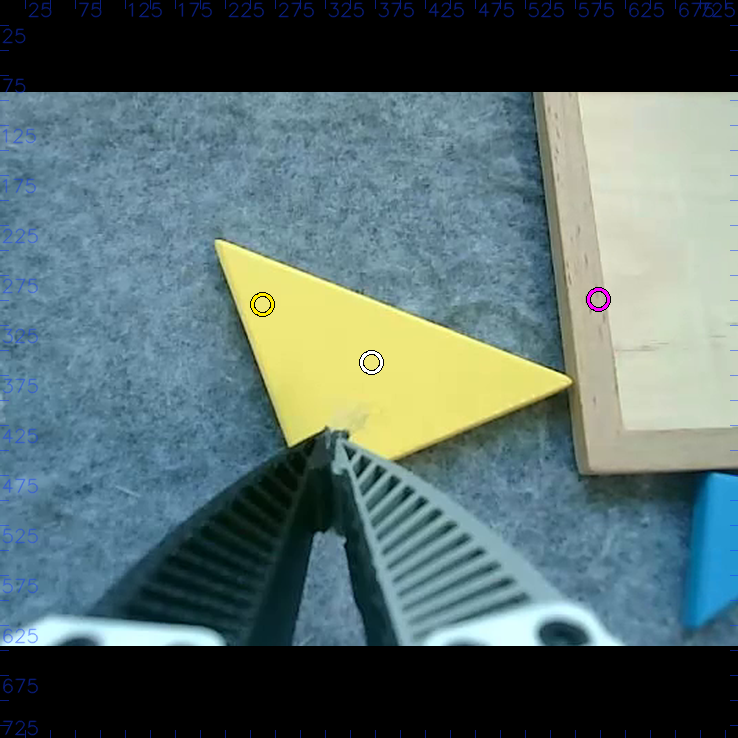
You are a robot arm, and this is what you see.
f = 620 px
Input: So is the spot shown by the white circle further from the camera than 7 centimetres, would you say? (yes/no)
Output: yes
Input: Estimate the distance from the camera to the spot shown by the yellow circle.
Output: approx. 14.9 centimetres
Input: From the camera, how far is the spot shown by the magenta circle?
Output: approx. 15.1 centimetres
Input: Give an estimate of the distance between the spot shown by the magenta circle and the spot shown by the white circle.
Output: approx. 5.8 centimetres
